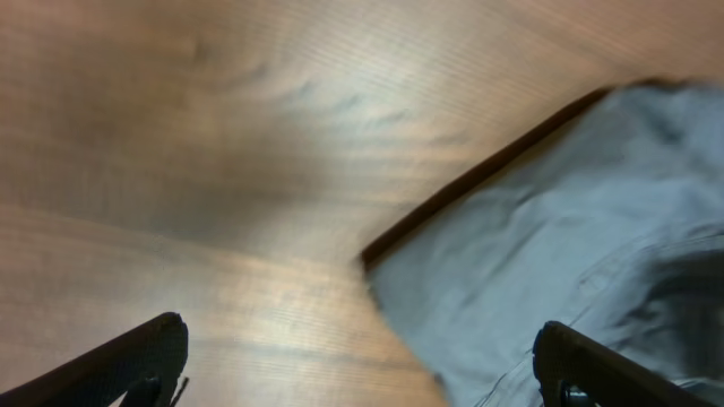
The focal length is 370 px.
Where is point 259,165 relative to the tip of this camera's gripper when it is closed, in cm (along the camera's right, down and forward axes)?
(-6.6, -5.9, 14.2)

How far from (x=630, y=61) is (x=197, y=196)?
33.5 centimetres

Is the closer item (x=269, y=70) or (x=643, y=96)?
(x=269, y=70)

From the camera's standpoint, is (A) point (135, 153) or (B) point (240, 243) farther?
(B) point (240, 243)

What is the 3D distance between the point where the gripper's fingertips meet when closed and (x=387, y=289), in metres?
0.180

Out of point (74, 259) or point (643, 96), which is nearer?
point (74, 259)

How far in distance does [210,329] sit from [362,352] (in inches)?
4.66

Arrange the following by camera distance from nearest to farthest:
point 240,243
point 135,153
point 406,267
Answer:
point 135,153 < point 240,243 < point 406,267

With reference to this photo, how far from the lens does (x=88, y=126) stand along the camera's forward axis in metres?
0.208

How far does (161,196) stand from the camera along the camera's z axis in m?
0.228

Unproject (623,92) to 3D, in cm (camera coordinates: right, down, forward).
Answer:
(20.2, -8.8, 28.3)

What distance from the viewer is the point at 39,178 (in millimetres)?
209

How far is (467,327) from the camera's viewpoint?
0.938ft

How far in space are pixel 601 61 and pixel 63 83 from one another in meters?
0.356

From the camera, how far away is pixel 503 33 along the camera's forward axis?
0.252 metres

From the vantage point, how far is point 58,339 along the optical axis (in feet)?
0.777

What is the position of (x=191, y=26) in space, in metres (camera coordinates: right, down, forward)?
(-0.097, -0.101, 0.206)

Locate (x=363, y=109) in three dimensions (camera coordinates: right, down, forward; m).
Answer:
(0.000, -0.063, 0.243)

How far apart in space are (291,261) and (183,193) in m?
0.084

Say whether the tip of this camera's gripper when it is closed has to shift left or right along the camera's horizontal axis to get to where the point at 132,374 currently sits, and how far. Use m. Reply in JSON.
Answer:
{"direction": "left", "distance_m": 0.046}

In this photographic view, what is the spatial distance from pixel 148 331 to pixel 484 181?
0.804ft

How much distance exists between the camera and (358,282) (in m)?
0.279

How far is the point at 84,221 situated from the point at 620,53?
15.44 inches

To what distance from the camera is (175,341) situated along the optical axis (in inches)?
3.56

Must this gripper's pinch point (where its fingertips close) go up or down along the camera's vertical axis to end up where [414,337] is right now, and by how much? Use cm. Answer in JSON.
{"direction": "down", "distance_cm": 6.8}

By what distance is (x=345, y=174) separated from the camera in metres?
0.253

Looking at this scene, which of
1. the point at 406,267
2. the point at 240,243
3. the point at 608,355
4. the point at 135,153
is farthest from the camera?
the point at 406,267
